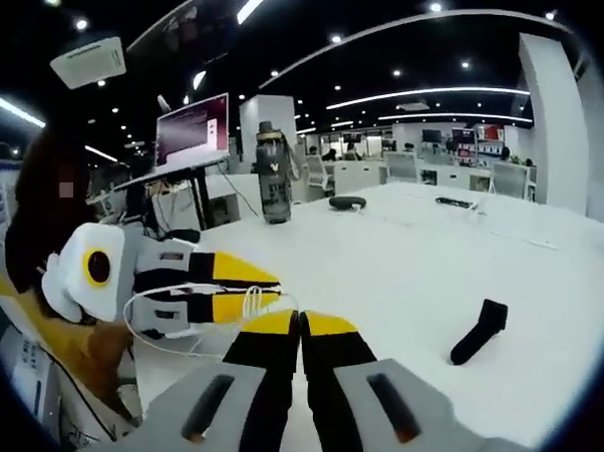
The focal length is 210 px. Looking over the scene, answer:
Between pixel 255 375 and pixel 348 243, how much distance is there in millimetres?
335

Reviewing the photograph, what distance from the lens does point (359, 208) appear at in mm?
580

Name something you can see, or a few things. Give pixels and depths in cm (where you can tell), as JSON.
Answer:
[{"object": "monitor", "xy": [193, 129], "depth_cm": 65.9}, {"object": "white table", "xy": [401, 252], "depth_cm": 31.8}, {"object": "dark water bottle", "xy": [273, 173]}, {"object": "earphone cable", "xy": [253, 300]}, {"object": "black Velcro strap", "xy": [479, 332]}]

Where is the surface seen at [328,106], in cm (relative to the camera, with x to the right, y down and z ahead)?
(70.9, -314.1, 492.6)

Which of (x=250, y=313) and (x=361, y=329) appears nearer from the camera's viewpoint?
(x=250, y=313)

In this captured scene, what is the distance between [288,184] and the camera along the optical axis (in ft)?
1.68

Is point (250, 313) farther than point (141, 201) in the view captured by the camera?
No

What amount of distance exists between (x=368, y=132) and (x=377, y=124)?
36.3cm

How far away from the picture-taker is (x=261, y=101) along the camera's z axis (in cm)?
427.6

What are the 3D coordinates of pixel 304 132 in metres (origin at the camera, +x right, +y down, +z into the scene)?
(0.071, -2.493, 5.286)

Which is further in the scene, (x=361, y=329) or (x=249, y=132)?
(x=249, y=132)

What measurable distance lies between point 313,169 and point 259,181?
10.219 feet

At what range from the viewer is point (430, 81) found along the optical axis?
3.20 metres

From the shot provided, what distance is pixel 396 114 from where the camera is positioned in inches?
185.06

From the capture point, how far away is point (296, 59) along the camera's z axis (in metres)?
2.96

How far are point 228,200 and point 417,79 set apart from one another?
14.994 feet

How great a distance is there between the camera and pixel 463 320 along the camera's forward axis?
15.1cm

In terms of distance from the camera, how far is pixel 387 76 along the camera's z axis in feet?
11.32
